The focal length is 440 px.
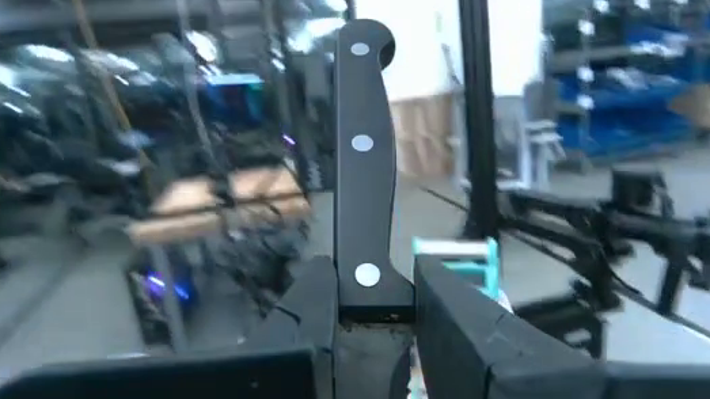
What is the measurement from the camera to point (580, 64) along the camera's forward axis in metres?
4.576

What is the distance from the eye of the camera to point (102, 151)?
13.577 feet

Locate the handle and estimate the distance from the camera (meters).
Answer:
(367, 280), 0.098 meters

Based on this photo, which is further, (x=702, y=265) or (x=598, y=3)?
(x=598, y=3)

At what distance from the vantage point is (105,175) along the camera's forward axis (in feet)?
12.643

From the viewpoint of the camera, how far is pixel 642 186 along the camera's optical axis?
73.4 centimetres

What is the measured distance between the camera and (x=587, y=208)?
81.4 cm

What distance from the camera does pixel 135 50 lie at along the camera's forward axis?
417.1 cm

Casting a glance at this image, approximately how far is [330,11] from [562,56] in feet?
8.093

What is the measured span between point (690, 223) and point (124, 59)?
4.635 meters

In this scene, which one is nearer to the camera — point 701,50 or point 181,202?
point 181,202

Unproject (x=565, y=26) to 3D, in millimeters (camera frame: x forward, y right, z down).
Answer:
(4643, 2218, -1826)

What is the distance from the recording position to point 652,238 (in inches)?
28.10

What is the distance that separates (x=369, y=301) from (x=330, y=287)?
0.041 feet

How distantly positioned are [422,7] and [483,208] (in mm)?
4211

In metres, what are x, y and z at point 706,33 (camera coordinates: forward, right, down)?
(4.718, 3.766, -1.781)

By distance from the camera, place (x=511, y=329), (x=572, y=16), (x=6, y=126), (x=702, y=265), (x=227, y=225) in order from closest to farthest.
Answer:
(x=511, y=329), (x=702, y=265), (x=227, y=225), (x=6, y=126), (x=572, y=16)

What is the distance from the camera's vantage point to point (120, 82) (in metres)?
4.160
